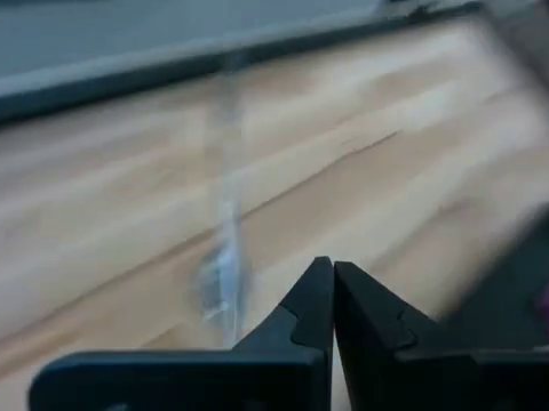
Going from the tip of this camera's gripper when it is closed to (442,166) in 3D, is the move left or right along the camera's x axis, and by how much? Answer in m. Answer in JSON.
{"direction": "right", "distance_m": 0.174}

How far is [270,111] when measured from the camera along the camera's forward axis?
368 mm

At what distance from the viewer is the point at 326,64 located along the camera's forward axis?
42.3cm

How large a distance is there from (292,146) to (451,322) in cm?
22.0

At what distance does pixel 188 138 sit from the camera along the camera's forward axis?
1.074 feet

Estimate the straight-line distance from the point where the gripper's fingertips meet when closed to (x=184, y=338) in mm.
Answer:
184

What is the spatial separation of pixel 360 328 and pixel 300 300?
13 millimetres

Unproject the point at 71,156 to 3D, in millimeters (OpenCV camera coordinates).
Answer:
(-153, -37, 290)

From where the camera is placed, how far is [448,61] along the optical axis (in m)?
0.507

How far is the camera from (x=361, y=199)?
1.170ft

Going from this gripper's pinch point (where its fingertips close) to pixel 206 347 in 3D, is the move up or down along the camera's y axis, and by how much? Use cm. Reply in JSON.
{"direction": "down", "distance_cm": 7.9}

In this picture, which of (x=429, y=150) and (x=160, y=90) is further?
(x=429, y=150)

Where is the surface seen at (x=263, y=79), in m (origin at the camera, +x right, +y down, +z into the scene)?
(-0.010, -0.130, 0.384)

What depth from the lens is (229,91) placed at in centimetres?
36.3

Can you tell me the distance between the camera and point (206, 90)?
13.98 inches

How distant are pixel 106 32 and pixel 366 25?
29.8 centimetres

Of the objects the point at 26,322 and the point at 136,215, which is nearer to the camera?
the point at 26,322

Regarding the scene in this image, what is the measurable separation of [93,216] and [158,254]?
0.176ft

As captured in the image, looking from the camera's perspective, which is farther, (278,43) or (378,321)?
(278,43)

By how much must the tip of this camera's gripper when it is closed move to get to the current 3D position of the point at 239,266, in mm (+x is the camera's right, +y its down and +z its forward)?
(-44, 28, 183)

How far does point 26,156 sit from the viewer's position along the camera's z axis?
0.919 ft

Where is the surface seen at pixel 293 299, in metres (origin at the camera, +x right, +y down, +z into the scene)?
(0.004, 0.020, 0.077)

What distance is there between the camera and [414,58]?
48.3 centimetres

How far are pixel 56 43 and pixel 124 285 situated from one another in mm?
217

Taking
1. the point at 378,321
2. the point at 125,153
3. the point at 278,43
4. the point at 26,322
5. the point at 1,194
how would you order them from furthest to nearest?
1. the point at 278,43
2. the point at 125,153
3. the point at 1,194
4. the point at 26,322
5. the point at 378,321

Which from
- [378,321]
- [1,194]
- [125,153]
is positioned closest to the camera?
[378,321]

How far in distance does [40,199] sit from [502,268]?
42.2 cm
